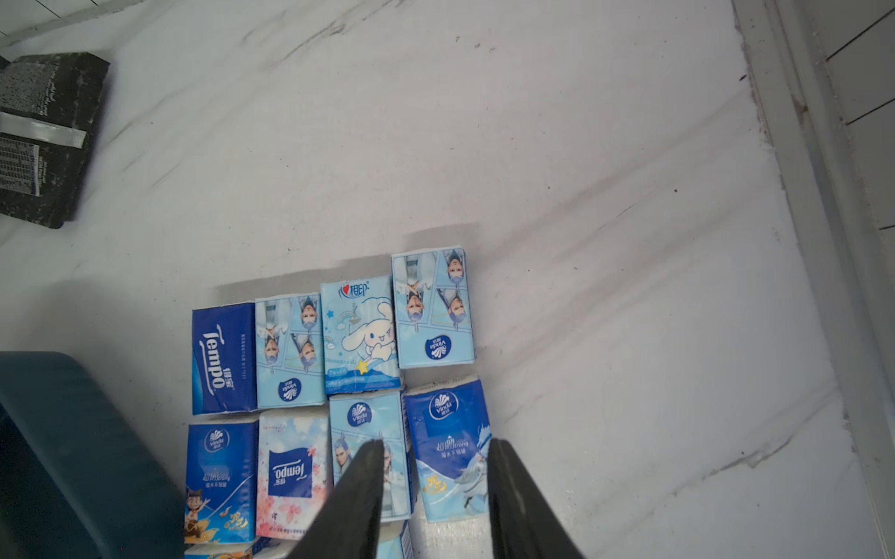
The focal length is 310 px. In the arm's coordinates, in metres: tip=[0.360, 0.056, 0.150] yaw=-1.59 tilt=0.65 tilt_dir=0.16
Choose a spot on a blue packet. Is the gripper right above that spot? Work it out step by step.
Blue packet: at (445, 406)
Where the gripper would land: (458, 395)
Offset right in the picture: about -0.009 m
Offset up in the picture: about -0.006 m
Picture right, in the arm's axes = (cos(yaw), sin(yaw)) = (cos(-1.59), sin(-1.59)) = (-0.019, -1.000)
Picture up, in the arm's axes = (-sin(yaw), cos(yaw)) = (1.000, -0.019)
Move = offset right * picture right + offset up * picture up = -0.009 * (-0.019, -1.000) + (-0.006) * (1.000, -0.019) = (-0.006, 0.009) m
Target = tip + move = (0.360, 0.056) + (-0.006, 0.009) = (0.354, 0.065) m
Distance to move = sqrt((-0.006)^2 + 0.009^2) = 0.011 m
Lined up (within 0.02 m)? 0.011 < 0.02, so yes
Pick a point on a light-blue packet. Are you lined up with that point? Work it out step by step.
Light-blue packet: at (287, 315)
Where the gripper would land: (458, 395)
Offset right in the picture: about -0.122 m
Offset up in the picture: about 0.047 m
Picture right, in the arm's axes = (cos(yaw), sin(yaw)) = (cos(-1.59), sin(-1.59)) = (-0.019, -1.000)
Picture up, in the arm's axes = (-sin(yaw), cos(yaw)) = (1.000, -0.019)
Move = offset right * picture right + offset up * picture up = -0.122 * (-0.019, -1.000) + 0.047 * (1.000, -0.019) = (0.049, 0.121) m
Target = tip + move = (0.360, 0.056) + (0.049, 0.121) = (0.409, 0.177) m
Distance to move = sqrt(0.049^2 + 0.121^2) = 0.131 m
Lined up (within 0.02 m)? 0.131 >= 0.02, so no
